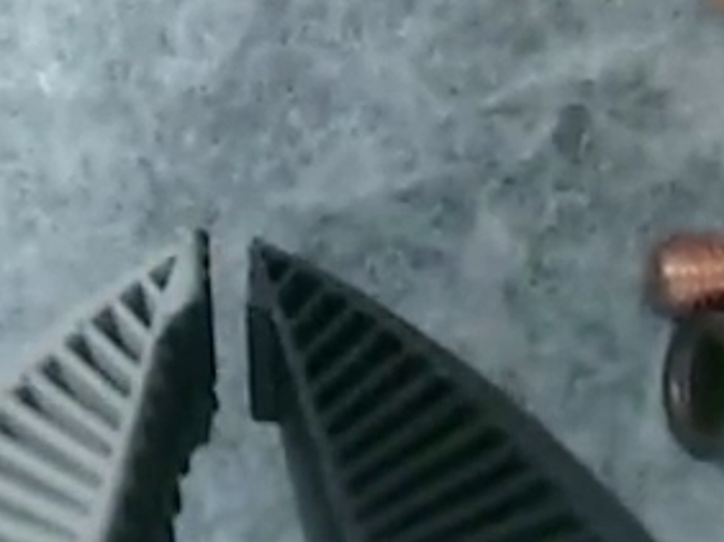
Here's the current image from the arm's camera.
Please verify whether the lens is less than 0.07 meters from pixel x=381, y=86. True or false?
False
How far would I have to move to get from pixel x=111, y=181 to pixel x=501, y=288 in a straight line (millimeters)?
49
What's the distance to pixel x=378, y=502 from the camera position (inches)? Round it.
4
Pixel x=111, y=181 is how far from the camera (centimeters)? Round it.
14
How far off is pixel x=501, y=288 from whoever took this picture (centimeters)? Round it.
14
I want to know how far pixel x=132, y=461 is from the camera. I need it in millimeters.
97
